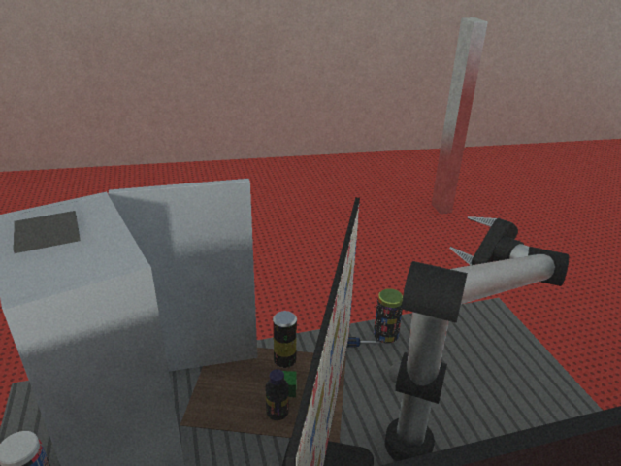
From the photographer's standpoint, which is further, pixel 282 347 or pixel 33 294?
pixel 282 347

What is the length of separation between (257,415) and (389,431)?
0.276 metres

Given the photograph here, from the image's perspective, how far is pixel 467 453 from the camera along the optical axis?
1.686ft

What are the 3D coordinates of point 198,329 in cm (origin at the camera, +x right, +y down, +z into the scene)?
(-24.7, 21.3, 115.3)

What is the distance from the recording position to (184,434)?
3.480ft

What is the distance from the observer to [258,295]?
2931mm

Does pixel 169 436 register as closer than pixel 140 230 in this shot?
Yes

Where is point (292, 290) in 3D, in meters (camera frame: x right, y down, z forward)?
(-0.102, 0.328, 2.975)

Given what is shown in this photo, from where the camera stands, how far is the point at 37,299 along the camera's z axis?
685mm

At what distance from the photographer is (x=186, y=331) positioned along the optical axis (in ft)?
3.767

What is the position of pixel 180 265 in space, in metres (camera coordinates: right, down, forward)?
(-0.262, 0.066, 1.057)

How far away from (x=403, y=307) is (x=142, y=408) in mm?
468

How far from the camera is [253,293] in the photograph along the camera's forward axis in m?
1.137

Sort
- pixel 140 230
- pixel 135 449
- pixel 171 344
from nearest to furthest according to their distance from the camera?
pixel 135 449
pixel 140 230
pixel 171 344

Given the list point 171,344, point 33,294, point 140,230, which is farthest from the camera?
point 171,344

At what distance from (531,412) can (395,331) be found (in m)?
0.339

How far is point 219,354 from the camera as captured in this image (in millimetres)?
1206

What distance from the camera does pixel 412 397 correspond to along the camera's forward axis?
0.940 meters

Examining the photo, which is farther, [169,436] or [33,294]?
[169,436]

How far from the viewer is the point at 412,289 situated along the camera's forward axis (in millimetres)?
723

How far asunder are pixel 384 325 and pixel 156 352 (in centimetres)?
60.6

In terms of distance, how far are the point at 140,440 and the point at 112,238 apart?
359mm

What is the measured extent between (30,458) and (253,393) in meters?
0.440
